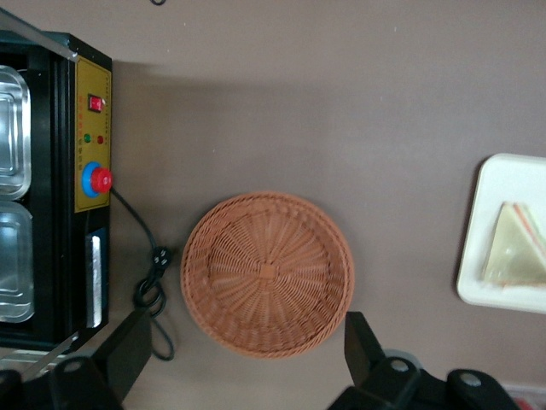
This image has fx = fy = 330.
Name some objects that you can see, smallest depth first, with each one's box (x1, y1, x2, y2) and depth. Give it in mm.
clear plastic container: [0, 66, 31, 201], 453 mm
clear plastic container: [0, 201, 34, 323], 515 mm
white plate: [457, 154, 546, 313], 564 mm
wrapped sandwich: [483, 202, 546, 286], 582 mm
round wicker basket: [181, 192, 354, 358], 595 mm

